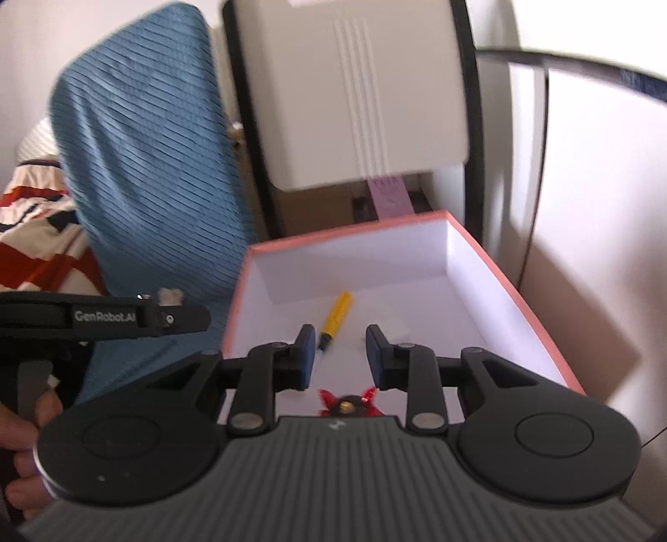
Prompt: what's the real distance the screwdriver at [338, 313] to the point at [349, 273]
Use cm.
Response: Somewhere around 6 cm.

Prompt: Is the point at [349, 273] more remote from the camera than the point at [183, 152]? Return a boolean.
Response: True

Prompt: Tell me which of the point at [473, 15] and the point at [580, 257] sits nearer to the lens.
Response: The point at [580, 257] is closest.

